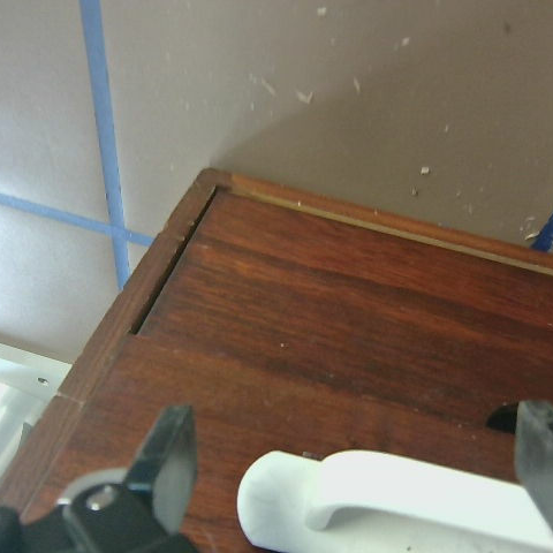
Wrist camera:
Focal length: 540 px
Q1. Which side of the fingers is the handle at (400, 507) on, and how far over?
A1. right: 1.5 centimeters

